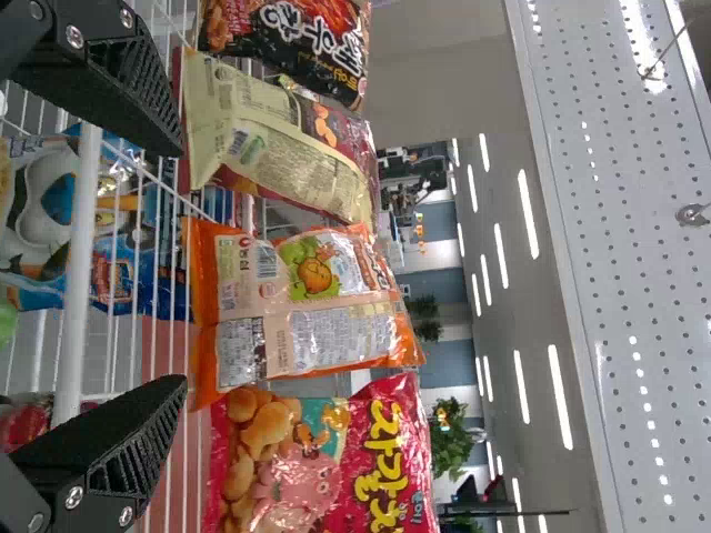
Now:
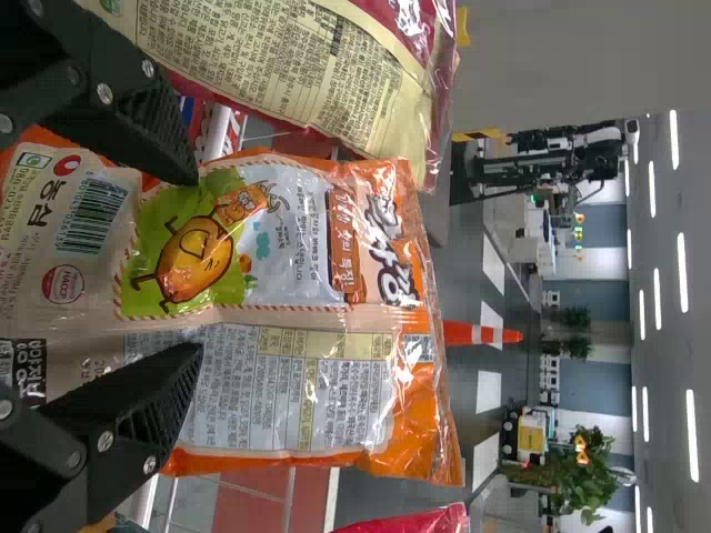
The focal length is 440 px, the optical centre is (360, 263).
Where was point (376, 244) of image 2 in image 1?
[372, 264]
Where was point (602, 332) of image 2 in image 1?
[448, 314]
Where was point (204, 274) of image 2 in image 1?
[321, 281]
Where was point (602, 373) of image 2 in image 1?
[452, 351]
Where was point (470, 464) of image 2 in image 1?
hidden
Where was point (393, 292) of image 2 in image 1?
[383, 284]
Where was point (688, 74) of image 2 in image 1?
[485, 110]
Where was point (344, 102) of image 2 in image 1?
[341, 197]
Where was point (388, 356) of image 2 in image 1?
[389, 310]
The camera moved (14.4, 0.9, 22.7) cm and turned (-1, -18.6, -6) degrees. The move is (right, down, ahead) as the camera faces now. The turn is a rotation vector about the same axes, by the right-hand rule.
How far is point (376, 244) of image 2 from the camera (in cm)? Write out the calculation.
In image 1: (372, 264)
Lens distortion: small
Corrected for the turn = (372, 264) rotated by (1, 18.6, 6) degrees = (522, 265)
Shift in x = 522 − 376 = 146 px
Pixels from centre = 522 − 360 = 162 px
Depth = (focal length × move right − pixels from centre × move ahead) ÷ shift = (440 × 14.4 − 162 × 22.7) ÷ 146 = (6336 − 3677.4) ÷ 146 = 2658.6 ÷ 146 = 18.2 cm
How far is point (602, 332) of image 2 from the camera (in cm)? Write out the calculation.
In image 1: (448, 314)
Lens distortion: small
Corrected for the turn = (448, 314) rotated by (1, 18.6, 6) degrees = (606, 330)
Shift in x = 606 − 602 = 4 px, too small to triangulate
Depth ≈ 641.3 cm
